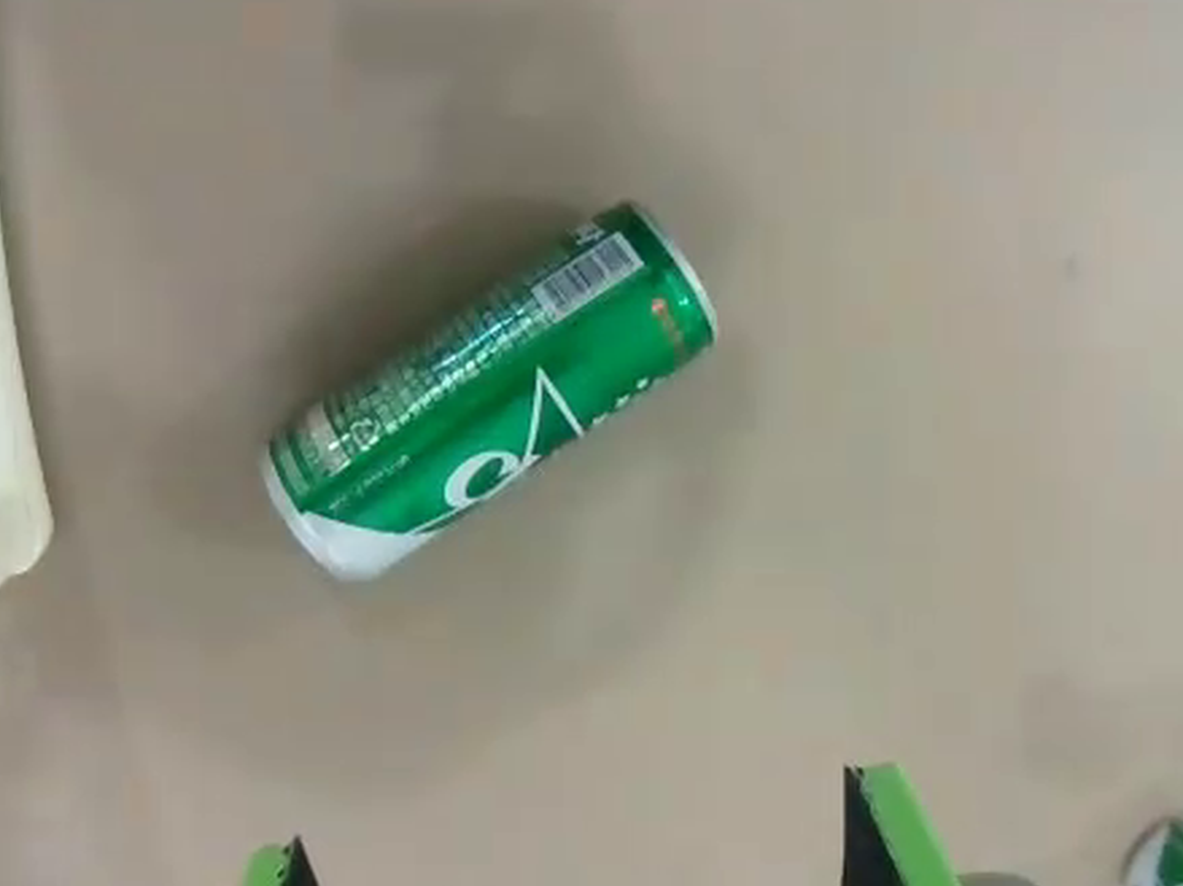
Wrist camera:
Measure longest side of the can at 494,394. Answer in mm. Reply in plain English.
About 131 mm.
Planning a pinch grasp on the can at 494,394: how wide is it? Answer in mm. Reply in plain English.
46 mm or so.
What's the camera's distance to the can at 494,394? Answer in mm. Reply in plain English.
Roughly 260 mm from the viewpoint.
